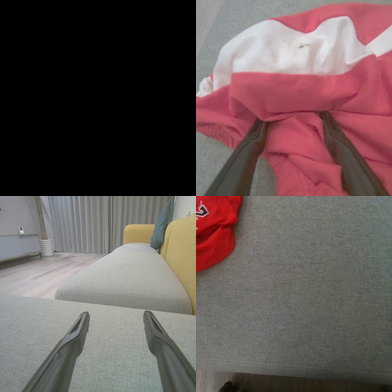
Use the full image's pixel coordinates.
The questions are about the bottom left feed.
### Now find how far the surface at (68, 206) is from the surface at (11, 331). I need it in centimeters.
400.0 cm

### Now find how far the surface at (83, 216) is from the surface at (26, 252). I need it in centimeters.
171.1 cm

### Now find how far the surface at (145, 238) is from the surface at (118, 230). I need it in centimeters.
112.0 cm

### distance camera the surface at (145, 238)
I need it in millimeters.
2475 mm

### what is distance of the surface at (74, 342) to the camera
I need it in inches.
3.2 in

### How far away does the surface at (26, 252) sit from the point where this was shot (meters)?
2.686 m

